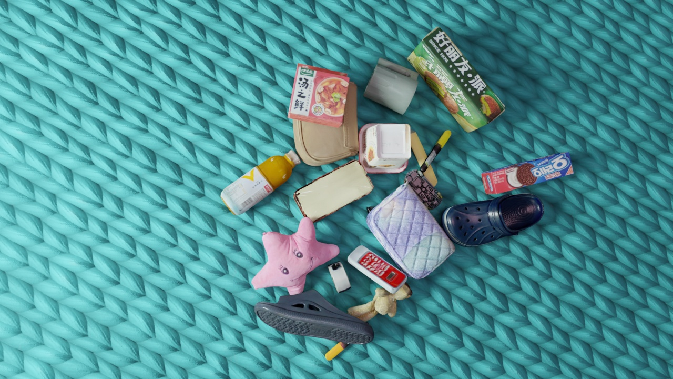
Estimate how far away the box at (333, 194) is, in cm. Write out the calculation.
Edges: (299, 208), (366, 173)
Actual size across the view ≈ 17.1 cm
Size in pixels = √((366 − 299)² + (208 − 173)²) = 76 px
Focal length ≈ 480 px
Depth = focal length × actual size ÷ size in pixels = 480 × 17.1 ÷ 76 = 108.0 cm
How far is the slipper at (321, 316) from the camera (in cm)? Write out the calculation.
Edges: (254, 306), (371, 326)
Actual size across the view ≈ 26.1 cm
Size in pixels = √((371 − 254)² + (326 − 306)²) = 119 px
Depth = focal length × actual size ÷ size in pixels = 480 × 26.1 ÷ 119 = 105.3 cm
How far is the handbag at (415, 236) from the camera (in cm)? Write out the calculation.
Edges: (381, 200), (436, 268)
Actual size across the view ≈ 19.8 cm
Size in pixels = √((436 − 381)² + (268 − 200)²) = 87 px
Depth = focal length × actual size ÷ size in pixels = 480 × 19.8 ÷ 87 = 109.2 cm
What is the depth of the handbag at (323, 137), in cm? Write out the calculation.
Edges: (350, 81), (350, 156)
Actual size across the view ≈ 16.9 cm
Size in pixels = 156 − 81 = 75 px
Depth = focal length × actual size ÷ size in pixels = 480 × 16.9 ÷ 75 = 108.2 cm
